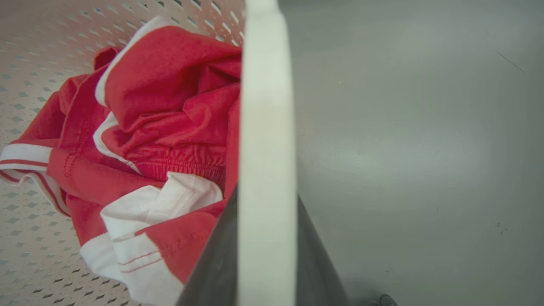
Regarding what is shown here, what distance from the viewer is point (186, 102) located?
13.7 cm

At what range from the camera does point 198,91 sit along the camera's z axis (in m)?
0.146

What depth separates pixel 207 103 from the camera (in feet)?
0.451
